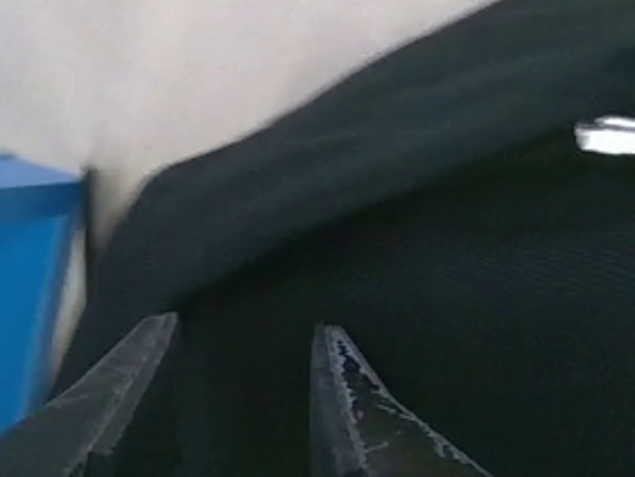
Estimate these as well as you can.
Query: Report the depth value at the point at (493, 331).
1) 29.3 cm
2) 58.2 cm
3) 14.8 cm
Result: 3
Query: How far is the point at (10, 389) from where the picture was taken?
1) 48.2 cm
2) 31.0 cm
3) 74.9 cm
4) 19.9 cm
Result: 2
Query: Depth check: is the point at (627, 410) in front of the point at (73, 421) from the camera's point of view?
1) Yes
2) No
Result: 2
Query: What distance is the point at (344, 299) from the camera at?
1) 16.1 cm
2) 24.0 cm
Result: 1
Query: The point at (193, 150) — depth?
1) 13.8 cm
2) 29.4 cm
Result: 2
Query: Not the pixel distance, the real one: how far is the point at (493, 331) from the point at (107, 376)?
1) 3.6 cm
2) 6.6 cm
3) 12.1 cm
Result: 2
